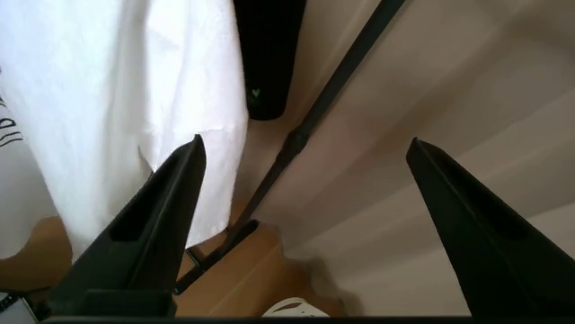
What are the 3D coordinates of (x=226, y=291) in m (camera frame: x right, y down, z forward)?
(-0.225, 0.473, 1.085)

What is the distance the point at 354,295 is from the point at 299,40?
95.2cm

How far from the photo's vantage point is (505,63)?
16.47 inches

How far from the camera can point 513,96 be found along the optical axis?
1.396 feet

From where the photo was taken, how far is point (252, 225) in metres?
1.24

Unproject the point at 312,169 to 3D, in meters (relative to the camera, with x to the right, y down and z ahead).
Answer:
(0.073, 0.017, 0.863)

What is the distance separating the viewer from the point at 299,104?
0.75m

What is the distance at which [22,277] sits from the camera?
2.704ft

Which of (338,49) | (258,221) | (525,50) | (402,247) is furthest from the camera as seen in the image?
(258,221)

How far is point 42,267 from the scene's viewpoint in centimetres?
85.8

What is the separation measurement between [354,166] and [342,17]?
1.168 ft

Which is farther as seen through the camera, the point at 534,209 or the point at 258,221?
the point at 258,221

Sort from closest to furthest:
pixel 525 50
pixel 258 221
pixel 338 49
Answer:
1. pixel 525 50
2. pixel 338 49
3. pixel 258 221

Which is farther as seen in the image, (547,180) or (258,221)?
(258,221)

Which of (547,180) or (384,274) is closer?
(547,180)

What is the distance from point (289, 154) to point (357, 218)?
428 mm

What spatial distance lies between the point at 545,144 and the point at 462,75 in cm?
15.7

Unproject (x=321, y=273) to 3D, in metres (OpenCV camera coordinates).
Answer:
(0.136, 0.439, 1.175)

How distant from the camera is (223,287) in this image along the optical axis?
1.08 metres

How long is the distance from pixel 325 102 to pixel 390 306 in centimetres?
91.1

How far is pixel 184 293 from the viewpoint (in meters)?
1.02

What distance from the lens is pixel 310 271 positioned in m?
1.24

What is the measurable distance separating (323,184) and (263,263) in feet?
1.70
